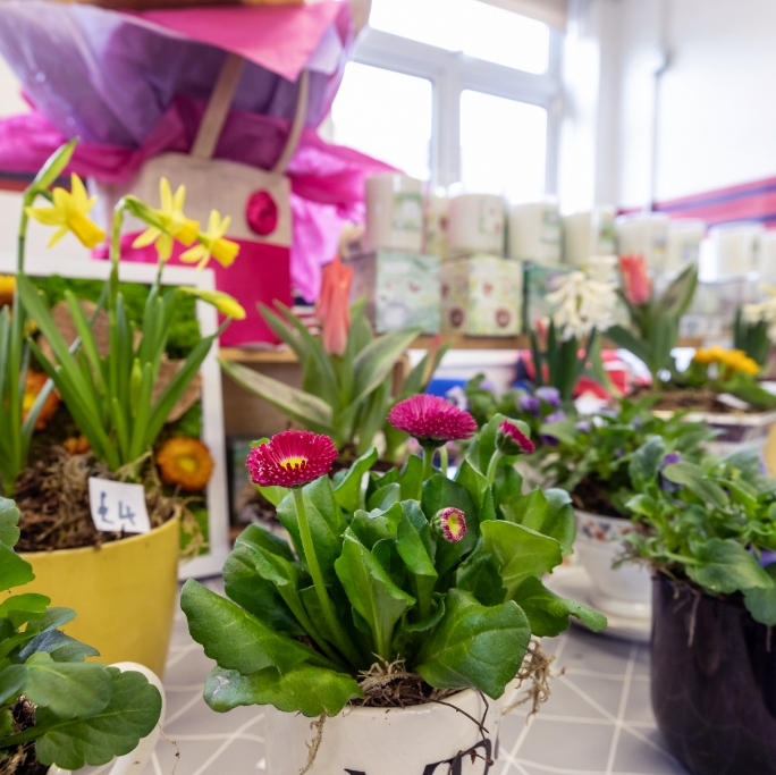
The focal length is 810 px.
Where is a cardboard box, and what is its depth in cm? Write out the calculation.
Location: (398, 289)
Edges: (349, 261), (440, 314)
Span in pixels = √((440 − 349)² + (314 − 261)²) = 105 px
Physical span ≈ 12.8 cm
Depth = focal length × physical span / span in pixels = 810 × 12.8 / 105 = 98.7 cm
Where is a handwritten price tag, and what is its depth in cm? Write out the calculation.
Location: (118, 506)
Edges: (89, 487), (150, 528)
Span in pixels = √((150 − 89)² + (528 − 487)²) = 73 px
Physical span ≈ 5.2 cm
Depth = focal length × physical span / span in pixels = 810 × 5.2 / 73 = 57.7 cm
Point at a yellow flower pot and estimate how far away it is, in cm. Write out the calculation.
Location: (117, 594)
Edges: (22, 556), (174, 614)
Span in pixels = √((174 − 22)² + (614 − 556)²) = 163 px
Physical span ≈ 11.2 cm
Depth = focal length × physical span / span in pixels = 810 × 11.2 / 163 = 55.7 cm
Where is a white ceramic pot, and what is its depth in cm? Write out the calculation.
Location: (601, 571)
Edges: (585, 512), (637, 617)
Span in pixels = √((637 − 585)² + (617 − 512)²) = 117 px
Physical span ≈ 10.5 cm
Depth = focal length × physical span / span in pixels = 810 × 10.5 / 117 = 72.7 cm
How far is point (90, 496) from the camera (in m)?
0.58
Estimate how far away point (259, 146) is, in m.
0.87
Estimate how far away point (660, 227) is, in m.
1.22
